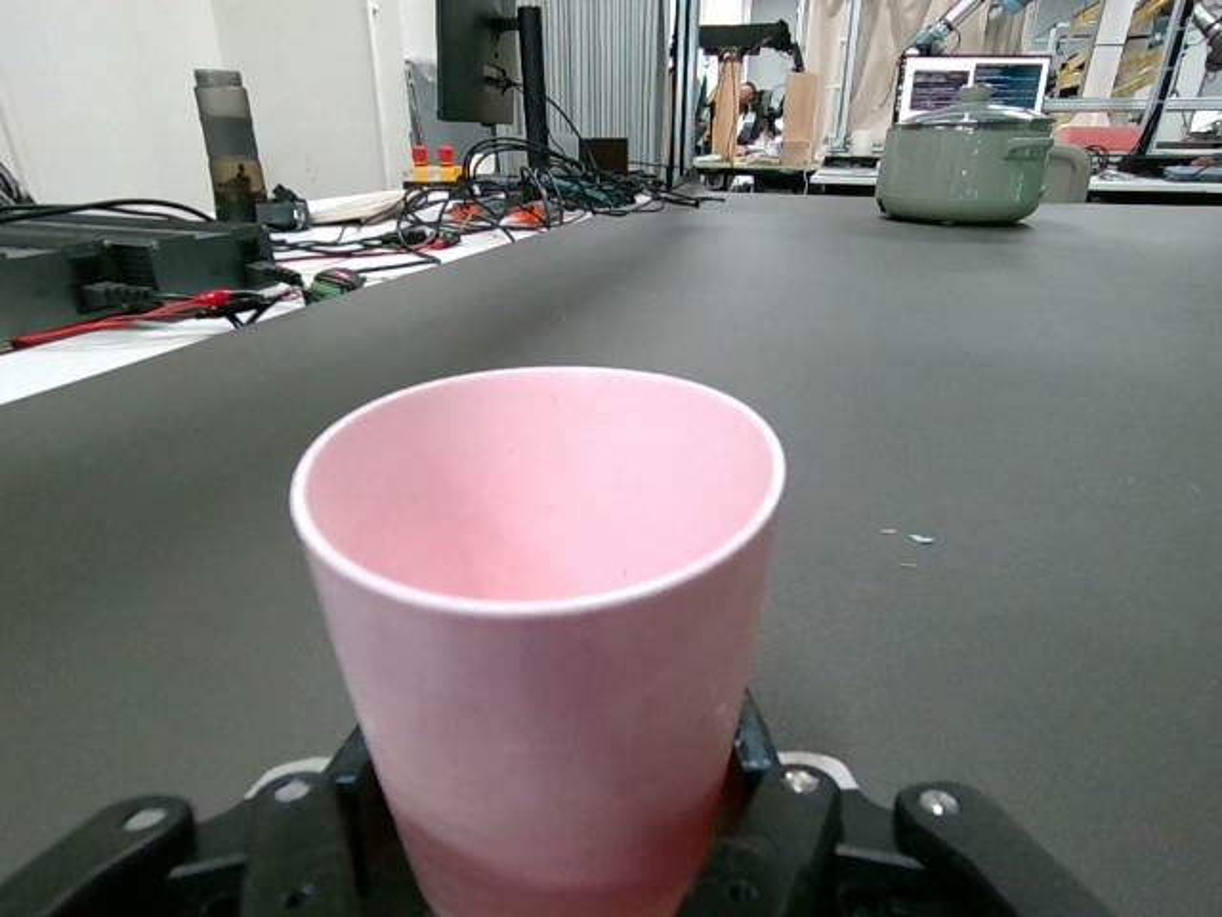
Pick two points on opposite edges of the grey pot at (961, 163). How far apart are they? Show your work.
Actual size ≈ 23.0 cm
Edge pixels: (884, 145), (1045, 163)
Size in the image = √((1045 - 884)² + (163 - 145)²) = 162 px
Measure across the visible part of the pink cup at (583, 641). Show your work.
Actual size ≈ 5.6 cm
Edge pixels: (333, 641), (753, 641)
Size in the image = 753 - 333 = 420 px
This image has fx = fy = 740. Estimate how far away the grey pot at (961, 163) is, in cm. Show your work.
Distance from the camera = focal length · actual size / size in the image = 740 · 23.0 / 162 = 105.1 cm
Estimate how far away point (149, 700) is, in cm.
17.5
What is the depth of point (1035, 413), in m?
0.362
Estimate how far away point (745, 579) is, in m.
0.094
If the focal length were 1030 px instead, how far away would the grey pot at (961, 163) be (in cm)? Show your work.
Distance from the camera = focal length · actual size / size in the image = 1030 · 23.0 / 162 = 146.2 cm
